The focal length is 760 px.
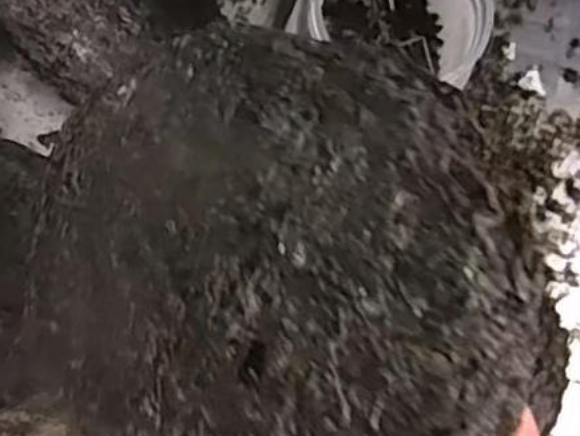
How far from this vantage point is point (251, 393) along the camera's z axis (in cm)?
30.4

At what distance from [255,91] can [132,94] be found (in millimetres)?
53

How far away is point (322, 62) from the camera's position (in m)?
0.302

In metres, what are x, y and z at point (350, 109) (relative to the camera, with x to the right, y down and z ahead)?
(0.022, -0.042, 0.300)

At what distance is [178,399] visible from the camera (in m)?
0.310

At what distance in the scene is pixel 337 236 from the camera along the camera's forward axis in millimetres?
298

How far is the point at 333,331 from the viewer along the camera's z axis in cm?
29.7

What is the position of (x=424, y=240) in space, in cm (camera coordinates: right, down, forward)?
(4.7, 0.7, 29.1)

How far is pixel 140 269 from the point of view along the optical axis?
315 millimetres

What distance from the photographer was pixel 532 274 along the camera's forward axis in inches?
11.82

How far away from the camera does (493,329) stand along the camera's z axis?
0.942 ft

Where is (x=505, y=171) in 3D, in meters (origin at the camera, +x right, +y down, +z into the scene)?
(0.179, -0.041, 0.689)

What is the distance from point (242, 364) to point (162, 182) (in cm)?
8.0

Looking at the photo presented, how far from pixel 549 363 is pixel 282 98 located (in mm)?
429

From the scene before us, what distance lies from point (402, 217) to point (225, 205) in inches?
2.71

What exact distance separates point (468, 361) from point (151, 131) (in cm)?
14.9

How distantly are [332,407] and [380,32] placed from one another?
331 millimetres

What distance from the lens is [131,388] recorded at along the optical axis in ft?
1.031
